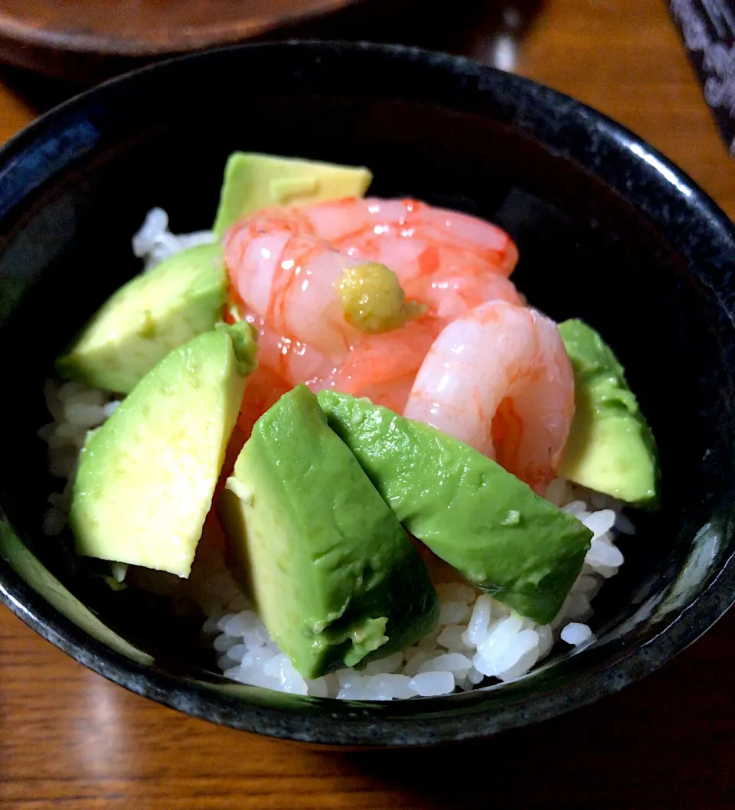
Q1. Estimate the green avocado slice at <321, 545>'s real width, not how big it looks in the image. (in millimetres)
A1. roughly 29 millimetres

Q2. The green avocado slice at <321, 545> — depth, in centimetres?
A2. roughly 19.6 centimetres

